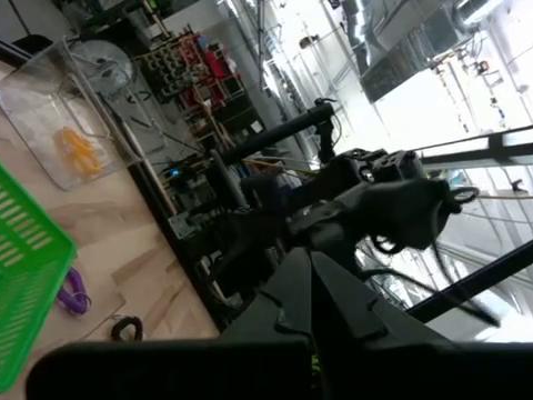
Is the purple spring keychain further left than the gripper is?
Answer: yes
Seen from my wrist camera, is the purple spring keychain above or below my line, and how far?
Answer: 17.0 cm down
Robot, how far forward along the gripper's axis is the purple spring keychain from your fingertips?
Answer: approx. 22.3 cm
